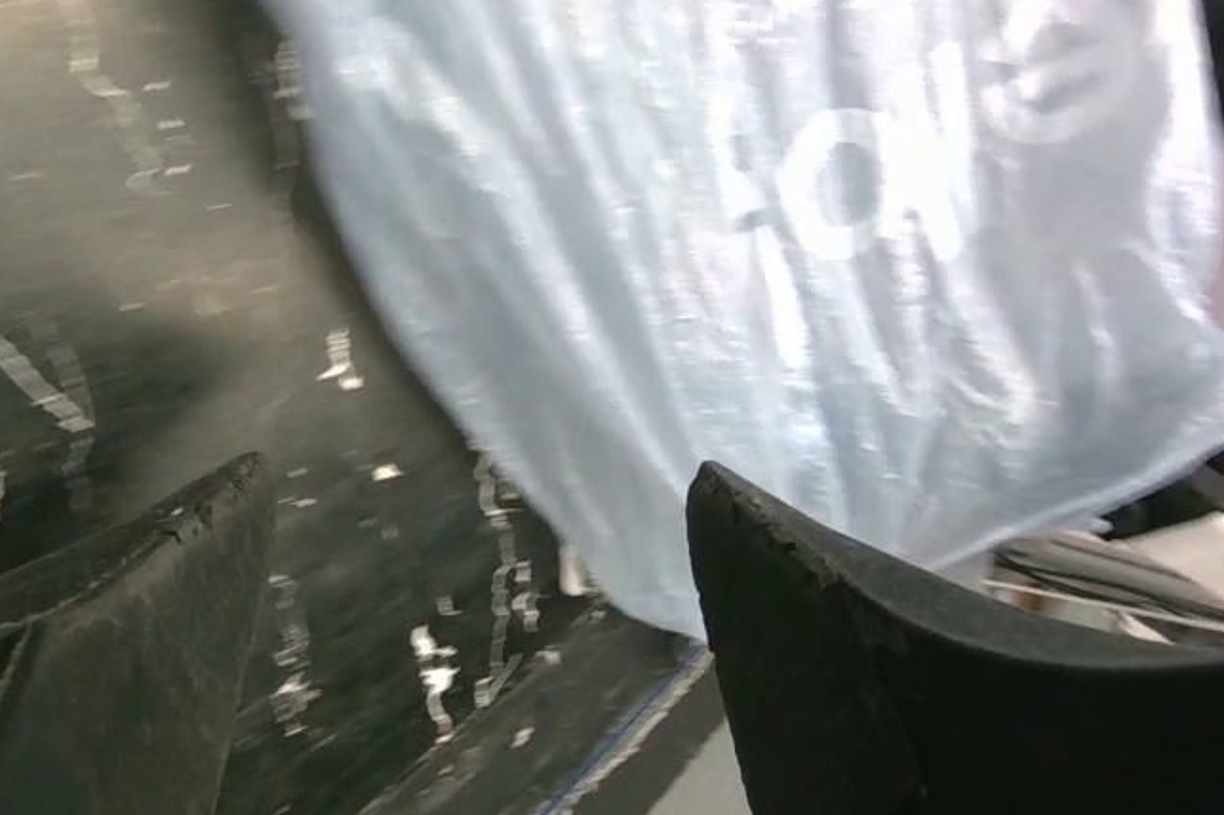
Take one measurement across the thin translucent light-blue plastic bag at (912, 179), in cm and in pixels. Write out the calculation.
True span ~ 23.1 cm
Edges: (372, 295), (1211, 116)
Span in the image = sqrt((1211 - 372)**2 + (295 - 116)**2) = 858 px
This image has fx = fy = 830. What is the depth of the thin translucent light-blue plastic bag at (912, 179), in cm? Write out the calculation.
Depth = focal length * true span / span in the image = 830 * 23.1 / 858 = 22.3 cm
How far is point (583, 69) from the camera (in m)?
0.174
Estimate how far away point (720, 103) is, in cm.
19.9
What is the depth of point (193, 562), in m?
0.108
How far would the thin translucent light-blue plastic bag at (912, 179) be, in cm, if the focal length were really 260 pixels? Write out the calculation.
Depth = focal length * true span / span in the image = 260 * 23.1 / 858 = 7.0 cm
